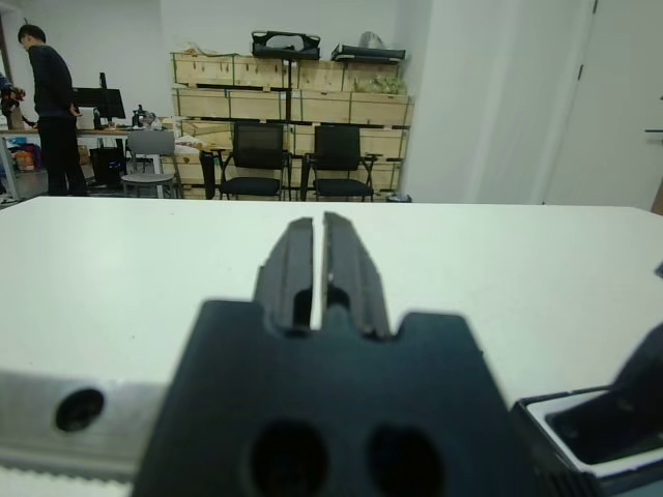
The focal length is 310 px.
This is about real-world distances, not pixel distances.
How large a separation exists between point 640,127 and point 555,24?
101.6 cm

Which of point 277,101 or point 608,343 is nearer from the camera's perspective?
point 608,343

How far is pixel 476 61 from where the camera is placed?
232.8 cm

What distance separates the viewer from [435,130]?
2.601 meters

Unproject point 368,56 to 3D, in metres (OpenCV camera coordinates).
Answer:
(0.442, -1.646, 2.582)

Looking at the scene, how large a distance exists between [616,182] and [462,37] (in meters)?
1.474

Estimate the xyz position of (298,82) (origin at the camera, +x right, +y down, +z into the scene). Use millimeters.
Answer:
(-156, -1517, 2750)

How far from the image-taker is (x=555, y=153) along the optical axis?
7.802 feet

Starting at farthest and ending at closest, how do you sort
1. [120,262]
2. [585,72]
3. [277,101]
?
[277,101], [585,72], [120,262]

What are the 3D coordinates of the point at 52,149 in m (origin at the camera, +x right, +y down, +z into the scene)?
(-2.201, -0.843, 2.509)

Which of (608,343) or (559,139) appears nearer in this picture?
(608,343)

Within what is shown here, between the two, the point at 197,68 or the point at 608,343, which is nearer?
the point at 608,343

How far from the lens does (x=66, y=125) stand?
2.496 m

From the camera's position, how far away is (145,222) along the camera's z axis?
514mm

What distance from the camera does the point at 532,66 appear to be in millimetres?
2239

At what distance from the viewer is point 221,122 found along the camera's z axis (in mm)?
2843

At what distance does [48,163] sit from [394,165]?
10.002ft

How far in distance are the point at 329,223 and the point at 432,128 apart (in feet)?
9.413

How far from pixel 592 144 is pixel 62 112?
395.0 cm

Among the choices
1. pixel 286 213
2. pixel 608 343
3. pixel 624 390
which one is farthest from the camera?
pixel 286 213

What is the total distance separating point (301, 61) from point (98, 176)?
2.482 meters

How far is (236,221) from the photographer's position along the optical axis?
54.2 centimetres

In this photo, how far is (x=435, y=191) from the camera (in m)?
2.799
